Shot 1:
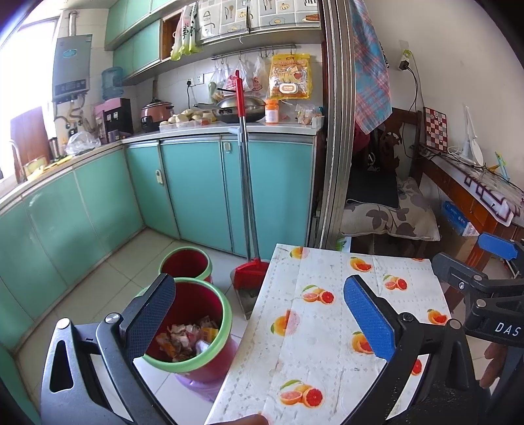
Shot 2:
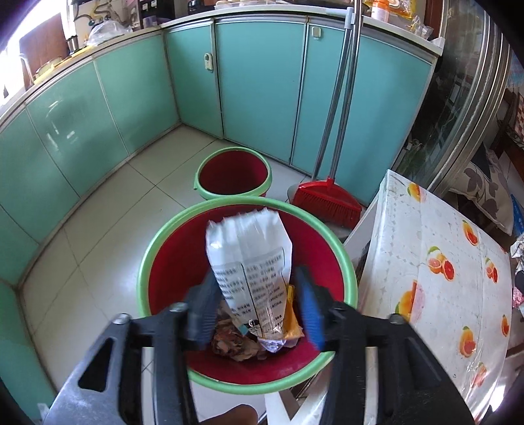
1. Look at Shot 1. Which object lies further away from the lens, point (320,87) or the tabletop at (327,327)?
point (320,87)
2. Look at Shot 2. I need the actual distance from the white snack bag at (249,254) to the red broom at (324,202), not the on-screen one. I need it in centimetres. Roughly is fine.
67
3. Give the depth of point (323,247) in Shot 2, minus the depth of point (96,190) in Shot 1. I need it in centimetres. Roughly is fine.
-78
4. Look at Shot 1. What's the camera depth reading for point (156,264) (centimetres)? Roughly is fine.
116
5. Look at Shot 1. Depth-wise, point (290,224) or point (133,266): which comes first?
point (290,224)
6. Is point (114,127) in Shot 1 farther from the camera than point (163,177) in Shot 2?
yes
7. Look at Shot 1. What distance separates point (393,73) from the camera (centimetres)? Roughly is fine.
77
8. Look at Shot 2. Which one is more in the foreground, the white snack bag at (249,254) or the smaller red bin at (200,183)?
white snack bag
